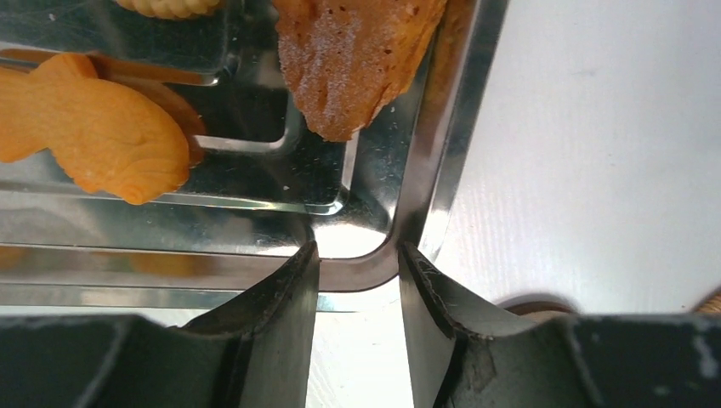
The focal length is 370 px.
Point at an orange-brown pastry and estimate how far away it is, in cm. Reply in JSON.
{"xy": [113, 139], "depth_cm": 10.9}
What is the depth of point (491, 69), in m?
0.14
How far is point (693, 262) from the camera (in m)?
0.20
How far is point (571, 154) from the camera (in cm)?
15.7
